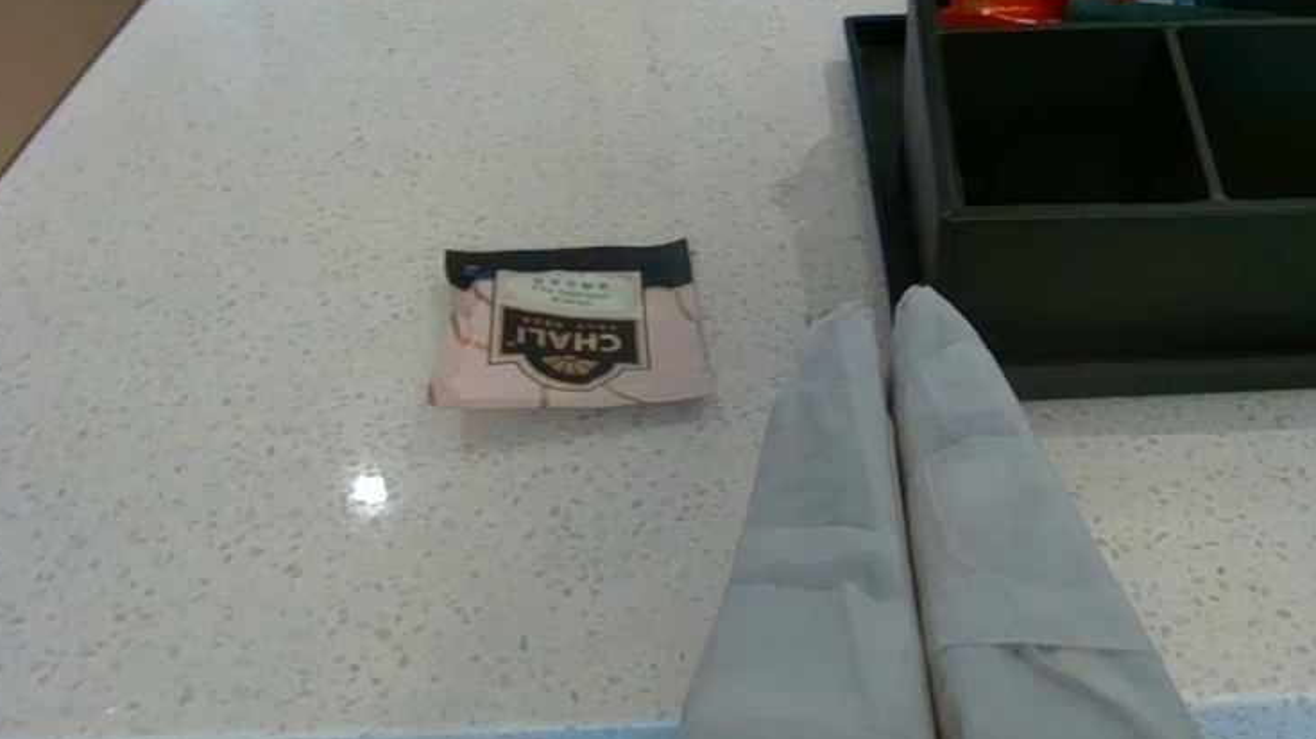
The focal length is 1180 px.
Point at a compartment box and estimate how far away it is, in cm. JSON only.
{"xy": [1193, 192], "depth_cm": 35.7}
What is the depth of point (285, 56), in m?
0.556
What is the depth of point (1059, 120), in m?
0.407
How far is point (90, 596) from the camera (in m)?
0.334
